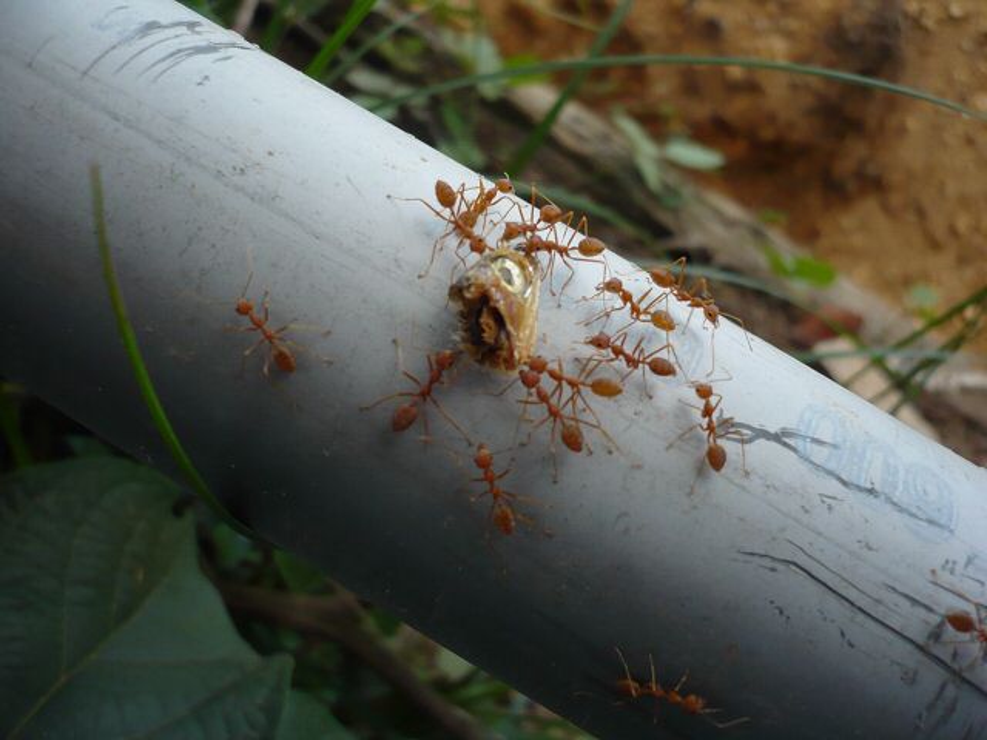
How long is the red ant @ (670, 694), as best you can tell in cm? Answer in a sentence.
From one end to the other, the red ant @ (670, 694) is roughly 1.1 cm.
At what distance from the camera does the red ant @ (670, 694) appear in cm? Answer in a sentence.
Seen from the camera, the red ant @ (670, 694) lies at a depth of 12.5 cm.
